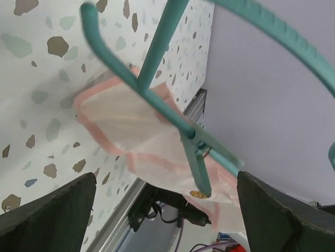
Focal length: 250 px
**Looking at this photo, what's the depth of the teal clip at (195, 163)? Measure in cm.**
15.6

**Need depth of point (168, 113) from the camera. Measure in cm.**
14.5

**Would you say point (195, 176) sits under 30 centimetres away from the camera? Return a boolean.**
True

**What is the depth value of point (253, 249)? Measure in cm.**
11.3

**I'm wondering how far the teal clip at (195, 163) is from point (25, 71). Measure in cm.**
13.5

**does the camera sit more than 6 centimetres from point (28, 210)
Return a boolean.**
True

